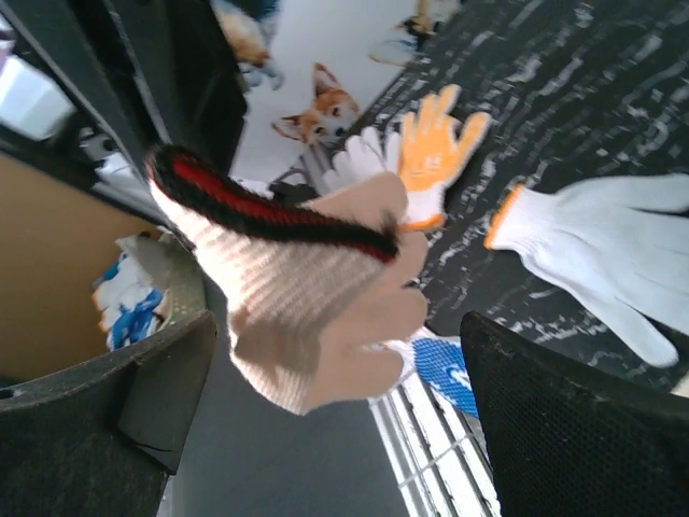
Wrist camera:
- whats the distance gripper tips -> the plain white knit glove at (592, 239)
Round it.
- approximately 13 in
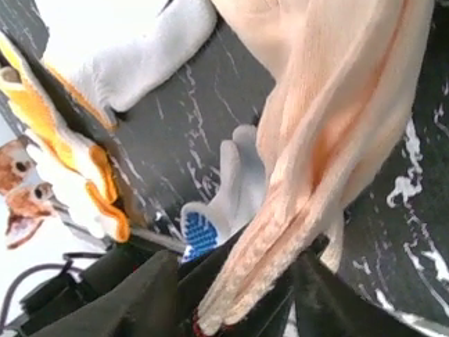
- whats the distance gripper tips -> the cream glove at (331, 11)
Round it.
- approximately 3 in
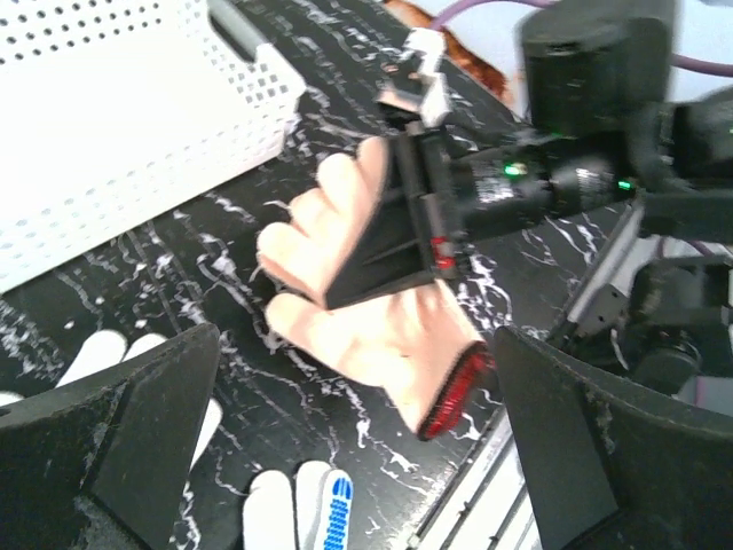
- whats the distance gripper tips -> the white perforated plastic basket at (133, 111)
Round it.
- approximately 15 in
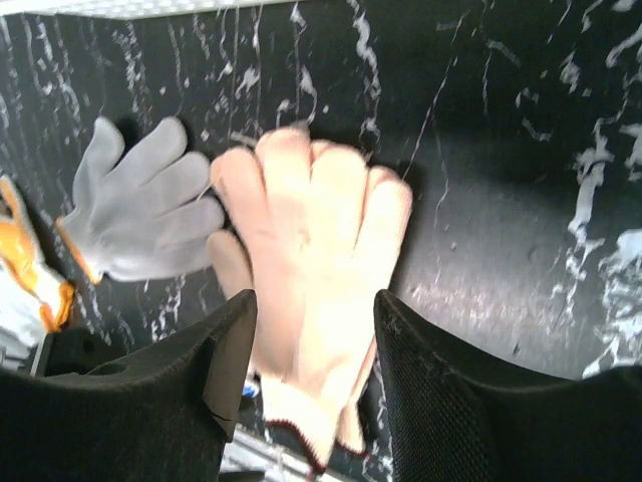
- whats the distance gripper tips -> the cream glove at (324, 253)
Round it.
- approximately 3 in
